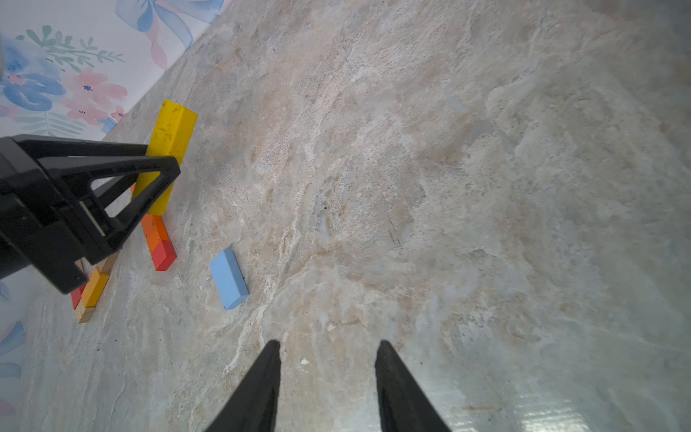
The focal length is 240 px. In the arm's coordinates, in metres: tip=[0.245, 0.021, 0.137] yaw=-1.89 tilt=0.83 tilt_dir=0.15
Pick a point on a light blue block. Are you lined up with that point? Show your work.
Light blue block: pixel (234, 293)
Spot straight below the gripper: (399, 316)
Error right in the picture ~ -0.181 m
Error up in the picture ~ 0.015 m
Picture right, in the arm's axes = (cos(yaw), sin(yaw)) = (cos(-1.89), sin(-1.89)) = (-0.314, -0.949)
Picture up, in the arm's axes = (-sin(yaw), cos(yaw)) = (0.949, -0.314)
Move = error right * picture right + error up * picture up = -0.181 * (-0.314, -0.949) + 0.015 * (0.949, -0.314) = (0.071, 0.167) m
Goal = tip + move = (0.245, 0.021) + (0.071, 0.167) = (0.316, 0.188) m
Distance to move = sqrt(0.071**2 + 0.167**2) = 0.181 m
Lined up (within 0.02 m)? 0.181 >= 0.02, so no
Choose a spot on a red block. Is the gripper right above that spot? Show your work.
Red block: pixel (164, 255)
Spot straight below the gripper: (399, 316)
Error right in the picture ~ -0.321 m
Error up in the picture ~ 0.059 m
Picture right, in the arm's axes = (cos(yaw), sin(yaw)) = (cos(-1.89), sin(-1.89)) = (-0.314, -0.949)
Picture up, in the arm's axes = (-sin(yaw), cos(yaw)) = (0.949, -0.314)
Move = error right * picture right + error up * picture up = -0.321 * (-0.314, -0.949) + 0.059 * (0.949, -0.314) = (0.157, 0.286) m
Goal = tip + move = (0.245, 0.021) + (0.157, 0.286) = (0.402, 0.307) m
Distance to move = sqrt(0.157**2 + 0.286**2) = 0.326 m
Lined up (within 0.02 m)? 0.326 >= 0.02, so no
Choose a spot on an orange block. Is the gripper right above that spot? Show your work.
Orange block: pixel (152, 222)
Spot straight below the gripper: (399, 316)
Error right in the picture ~ -0.365 m
Error up in the picture ~ 0.109 m
Picture right, in the arm's axes = (cos(yaw), sin(yaw)) = (cos(-1.89), sin(-1.89)) = (-0.314, -0.949)
Picture up, in the arm's axes = (-sin(yaw), cos(yaw)) = (0.949, -0.314)
Move = error right * picture right + error up * picture up = -0.365 * (-0.314, -0.949) + 0.109 * (0.949, -0.314) = (0.218, 0.312) m
Goal = tip + move = (0.245, 0.021) + (0.218, 0.312) = (0.463, 0.333) m
Distance to move = sqrt(0.218**2 + 0.312**2) = 0.381 m
Lined up (within 0.02 m)? 0.381 >= 0.02, so no
